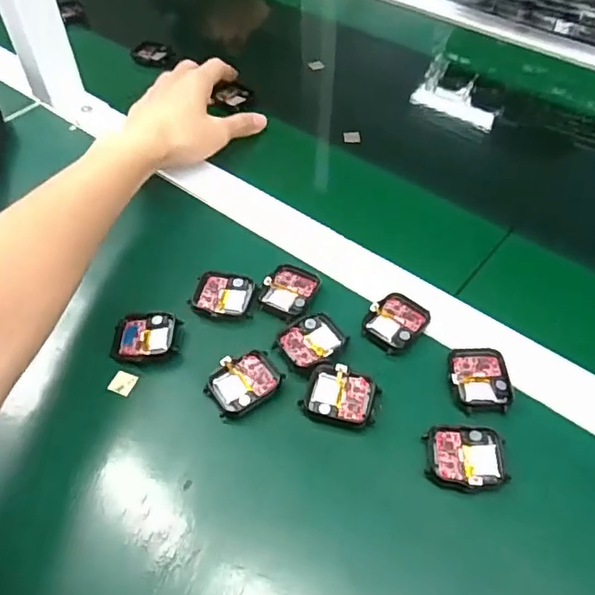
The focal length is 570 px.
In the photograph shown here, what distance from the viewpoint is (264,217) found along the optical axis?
486 millimetres

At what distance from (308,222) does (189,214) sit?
0.102 m

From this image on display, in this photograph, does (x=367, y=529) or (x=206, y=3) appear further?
(x=206, y=3)

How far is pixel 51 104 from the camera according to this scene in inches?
23.14

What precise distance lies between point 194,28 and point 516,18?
3.345ft

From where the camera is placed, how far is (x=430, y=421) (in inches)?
14.13

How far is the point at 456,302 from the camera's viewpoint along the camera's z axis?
0.424 metres

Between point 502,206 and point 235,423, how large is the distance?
0.743 metres

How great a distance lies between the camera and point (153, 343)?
0.396m

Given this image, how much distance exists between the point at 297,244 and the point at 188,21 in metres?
1.240

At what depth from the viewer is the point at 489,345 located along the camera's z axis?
0.396m

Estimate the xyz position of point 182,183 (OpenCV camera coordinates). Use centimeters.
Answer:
(-10.1, -10.0, 50.1)

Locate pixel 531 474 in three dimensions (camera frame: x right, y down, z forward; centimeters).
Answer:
(13.9, 10.5, 34.0)

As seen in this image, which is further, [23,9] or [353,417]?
[23,9]

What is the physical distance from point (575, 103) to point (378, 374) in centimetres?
54.9

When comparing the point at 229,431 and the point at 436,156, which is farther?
the point at 436,156

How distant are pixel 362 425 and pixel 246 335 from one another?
10.2 centimetres

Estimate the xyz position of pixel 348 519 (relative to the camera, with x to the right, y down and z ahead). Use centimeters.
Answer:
(3.0, 13.1, 33.8)

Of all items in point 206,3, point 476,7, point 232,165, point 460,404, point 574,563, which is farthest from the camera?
point 206,3

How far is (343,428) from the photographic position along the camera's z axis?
0.361 m

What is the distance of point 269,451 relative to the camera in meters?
0.358

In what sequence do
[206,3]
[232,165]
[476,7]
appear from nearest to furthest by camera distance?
1. [232,165]
2. [476,7]
3. [206,3]

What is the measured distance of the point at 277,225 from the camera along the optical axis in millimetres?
482
